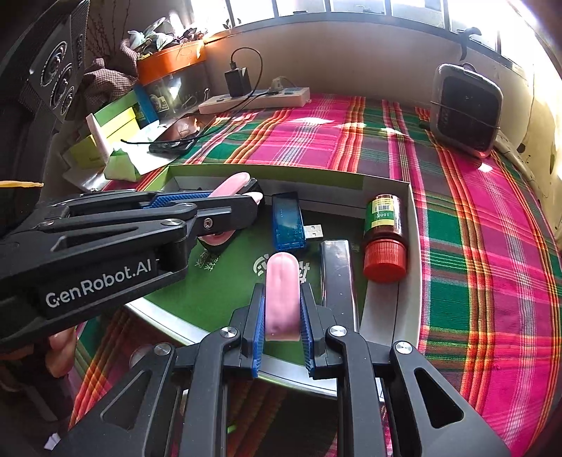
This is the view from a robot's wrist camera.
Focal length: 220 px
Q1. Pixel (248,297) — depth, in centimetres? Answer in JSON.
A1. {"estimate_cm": 14.1}

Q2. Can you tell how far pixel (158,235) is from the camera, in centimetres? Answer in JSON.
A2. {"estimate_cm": 5.6}

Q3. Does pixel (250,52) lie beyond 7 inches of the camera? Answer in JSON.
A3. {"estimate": true}

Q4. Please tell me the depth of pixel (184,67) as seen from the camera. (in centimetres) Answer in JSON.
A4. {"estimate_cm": 42.1}

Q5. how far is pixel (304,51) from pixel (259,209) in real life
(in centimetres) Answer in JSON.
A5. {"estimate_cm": 47.7}

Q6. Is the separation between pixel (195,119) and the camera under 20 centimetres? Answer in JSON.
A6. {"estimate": false}

